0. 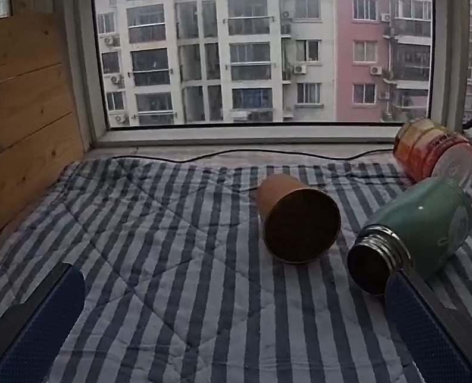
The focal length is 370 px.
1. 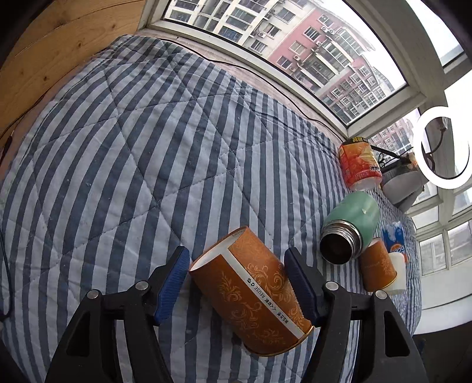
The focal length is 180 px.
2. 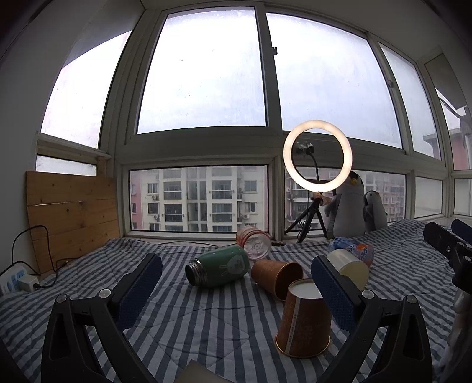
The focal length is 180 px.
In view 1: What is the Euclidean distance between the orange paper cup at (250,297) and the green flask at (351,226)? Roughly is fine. 16 centimetres
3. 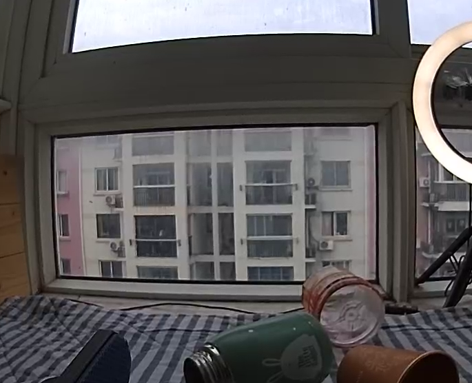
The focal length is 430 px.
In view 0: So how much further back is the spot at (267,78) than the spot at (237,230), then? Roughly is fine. 26 centimetres
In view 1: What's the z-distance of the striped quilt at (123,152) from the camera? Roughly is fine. 13 centimetres
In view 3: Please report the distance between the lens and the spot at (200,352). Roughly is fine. 34 centimetres
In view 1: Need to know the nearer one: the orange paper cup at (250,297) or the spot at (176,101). The orange paper cup at (250,297)
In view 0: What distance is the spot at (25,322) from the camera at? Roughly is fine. 8 centimetres
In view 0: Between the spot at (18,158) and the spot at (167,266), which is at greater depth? The spot at (18,158)
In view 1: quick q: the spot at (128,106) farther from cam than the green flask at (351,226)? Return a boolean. False
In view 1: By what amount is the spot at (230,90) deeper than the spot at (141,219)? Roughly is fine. 11 centimetres
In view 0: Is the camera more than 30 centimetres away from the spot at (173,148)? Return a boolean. True
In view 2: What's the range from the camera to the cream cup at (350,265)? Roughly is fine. 26 centimetres
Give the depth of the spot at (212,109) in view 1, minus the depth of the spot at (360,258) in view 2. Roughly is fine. -13 centimetres
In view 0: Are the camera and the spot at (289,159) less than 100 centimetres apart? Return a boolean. True
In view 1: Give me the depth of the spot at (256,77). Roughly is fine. 33 centimetres
